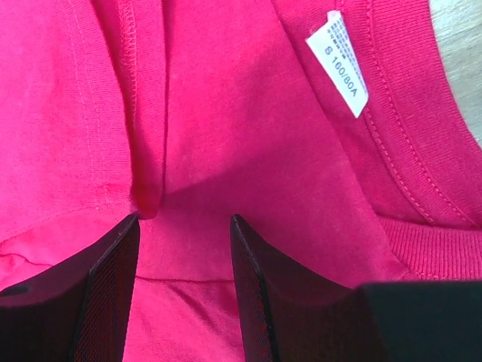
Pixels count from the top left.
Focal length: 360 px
the small white label at 331,45 left/right of gripper ... right
L/R offset from the gripper to the red cloth at 153,85 ... left by 0.012 m
forward TCP travel left to the small white label at 331,45 ... 0.007 m
